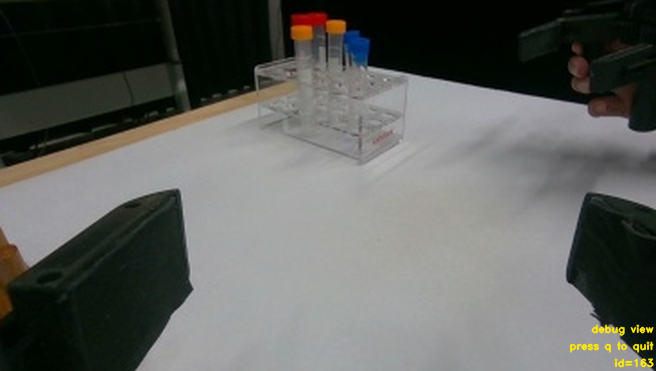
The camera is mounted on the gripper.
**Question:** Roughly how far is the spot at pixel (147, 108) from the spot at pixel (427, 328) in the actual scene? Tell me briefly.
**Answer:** Looks like 2300 mm.

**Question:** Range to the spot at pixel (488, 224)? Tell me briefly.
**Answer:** It's roughly 299 mm from the lens.

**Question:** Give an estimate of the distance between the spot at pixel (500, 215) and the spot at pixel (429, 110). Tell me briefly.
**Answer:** The distance is about 255 mm.

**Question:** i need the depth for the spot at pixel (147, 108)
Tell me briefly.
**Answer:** Roughly 2196 mm.

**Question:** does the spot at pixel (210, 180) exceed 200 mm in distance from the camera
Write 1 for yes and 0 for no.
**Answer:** 1

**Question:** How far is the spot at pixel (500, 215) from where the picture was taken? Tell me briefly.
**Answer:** I'd say 309 mm.

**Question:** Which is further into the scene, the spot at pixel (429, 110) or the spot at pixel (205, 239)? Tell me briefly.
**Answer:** The spot at pixel (429, 110) is farther.

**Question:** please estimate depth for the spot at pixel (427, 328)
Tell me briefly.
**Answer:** Looks like 217 mm.

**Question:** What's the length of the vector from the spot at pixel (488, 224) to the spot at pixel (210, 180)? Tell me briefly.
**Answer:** I get 249 mm.

